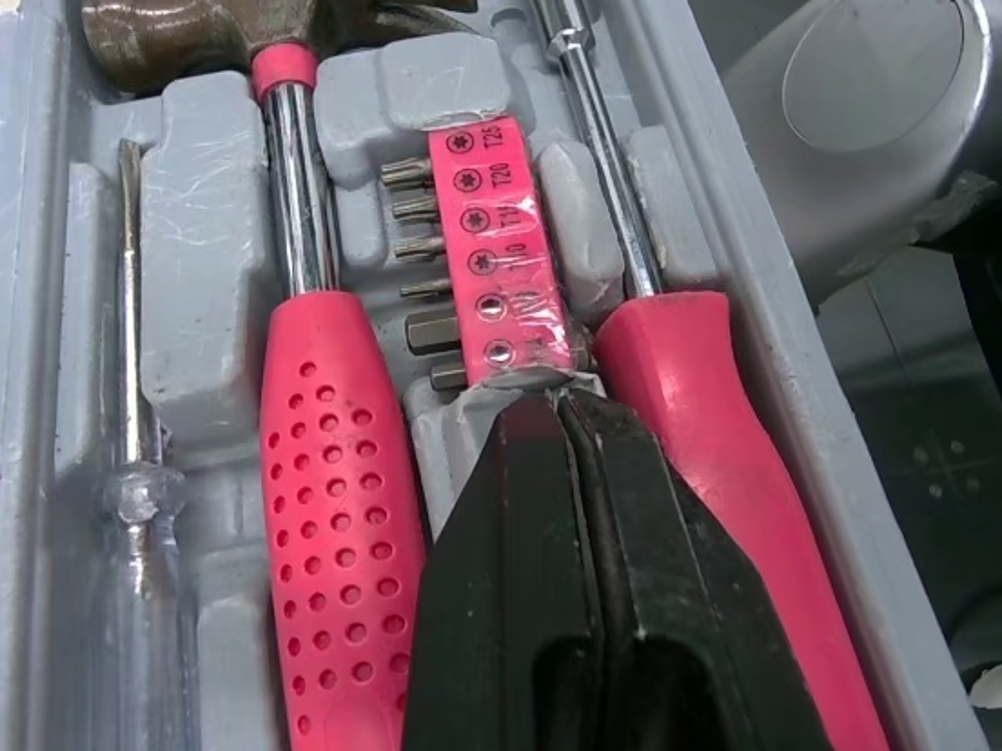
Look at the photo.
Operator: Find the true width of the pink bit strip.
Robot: about 1.6 cm
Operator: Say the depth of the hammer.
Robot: about 9.9 cm
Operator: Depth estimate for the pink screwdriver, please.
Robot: about 9.8 cm
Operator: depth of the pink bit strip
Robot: about 11.0 cm
